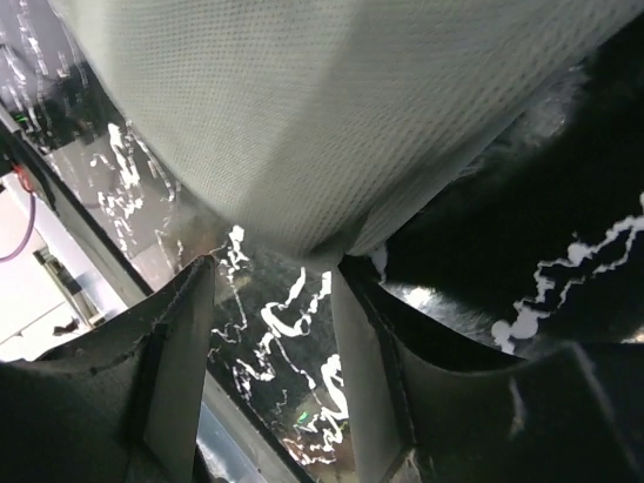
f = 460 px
Find the depth of the grey cloth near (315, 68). In millimeters, please.
It's roughly 89 mm from the lens.
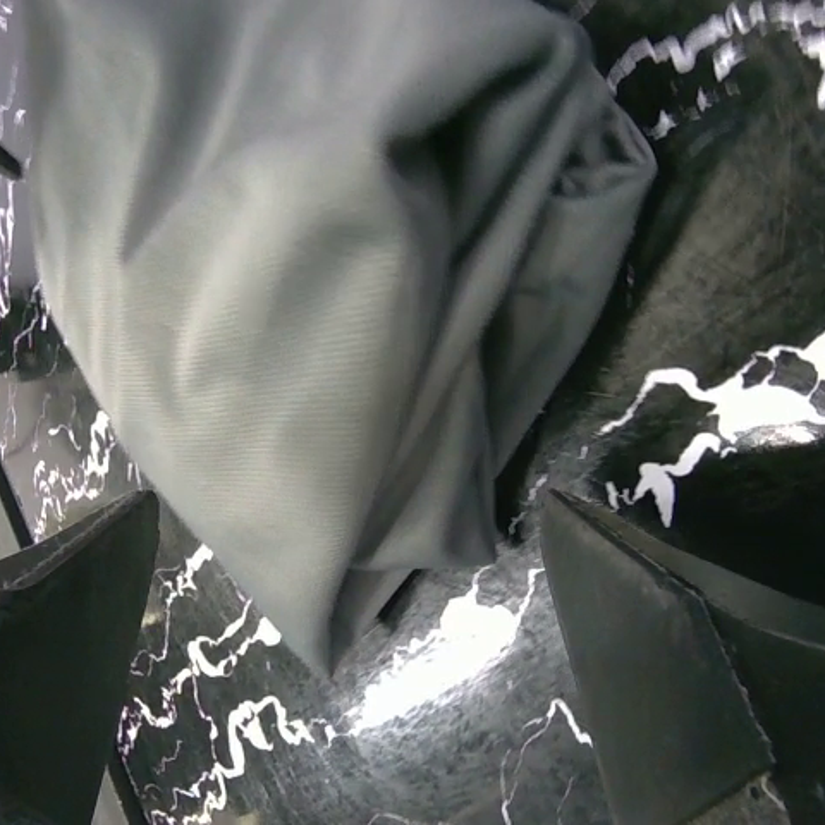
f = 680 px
Find the depth of the grey cloth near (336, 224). In millimeters, please.
It's roughly 123 mm from the lens.
